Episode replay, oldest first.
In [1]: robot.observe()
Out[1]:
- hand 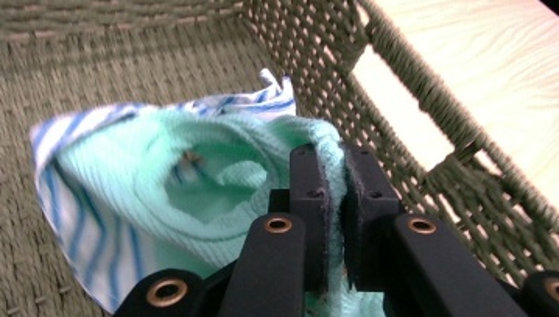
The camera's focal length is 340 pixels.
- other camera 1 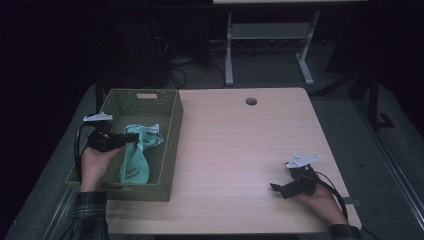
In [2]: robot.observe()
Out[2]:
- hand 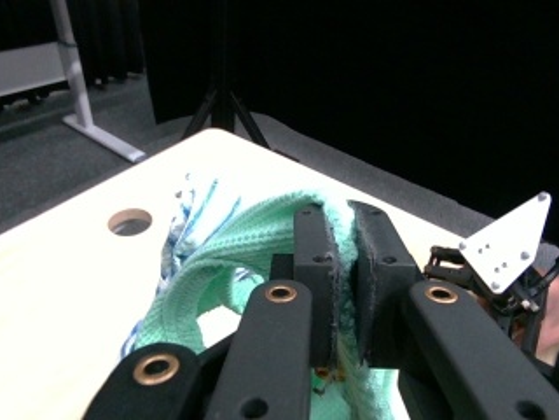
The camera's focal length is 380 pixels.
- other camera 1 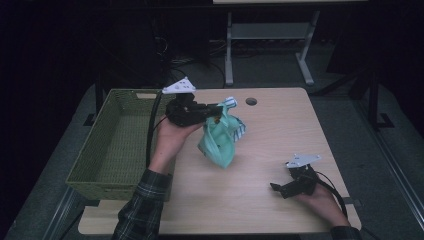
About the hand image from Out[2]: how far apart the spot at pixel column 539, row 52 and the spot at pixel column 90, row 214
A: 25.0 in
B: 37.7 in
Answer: B: 37.7 in
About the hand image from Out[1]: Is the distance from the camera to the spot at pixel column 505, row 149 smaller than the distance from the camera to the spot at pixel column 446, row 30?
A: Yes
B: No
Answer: A: Yes
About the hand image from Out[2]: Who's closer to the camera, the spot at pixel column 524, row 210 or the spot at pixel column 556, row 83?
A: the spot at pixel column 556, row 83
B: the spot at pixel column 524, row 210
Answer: B: the spot at pixel column 524, row 210
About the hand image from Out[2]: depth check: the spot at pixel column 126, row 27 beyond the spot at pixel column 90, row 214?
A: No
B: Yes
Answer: B: Yes
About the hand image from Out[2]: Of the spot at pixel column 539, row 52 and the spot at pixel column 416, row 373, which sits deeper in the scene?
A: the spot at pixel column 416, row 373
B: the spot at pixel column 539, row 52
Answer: B: the spot at pixel column 539, row 52
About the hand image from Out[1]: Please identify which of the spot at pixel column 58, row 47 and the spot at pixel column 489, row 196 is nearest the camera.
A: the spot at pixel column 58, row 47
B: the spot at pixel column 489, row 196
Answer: B: the spot at pixel column 489, row 196
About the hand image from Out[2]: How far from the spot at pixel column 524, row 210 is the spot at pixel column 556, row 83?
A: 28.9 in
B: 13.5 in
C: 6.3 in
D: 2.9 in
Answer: A: 28.9 in
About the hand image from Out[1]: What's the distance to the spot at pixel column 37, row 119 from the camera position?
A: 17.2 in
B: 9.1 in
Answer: B: 9.1 in
